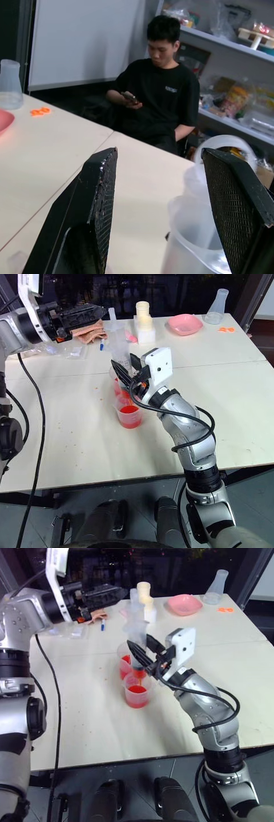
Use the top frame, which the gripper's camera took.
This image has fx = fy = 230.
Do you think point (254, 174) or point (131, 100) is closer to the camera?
point (254, 174)
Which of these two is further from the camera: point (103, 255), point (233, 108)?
point (233, 108)
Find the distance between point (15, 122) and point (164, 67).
33.8 inches
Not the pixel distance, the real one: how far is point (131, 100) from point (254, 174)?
40.7 inches
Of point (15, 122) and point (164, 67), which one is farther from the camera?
point (164, 67)
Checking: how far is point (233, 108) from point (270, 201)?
66.3 inches
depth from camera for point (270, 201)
2.6 inches
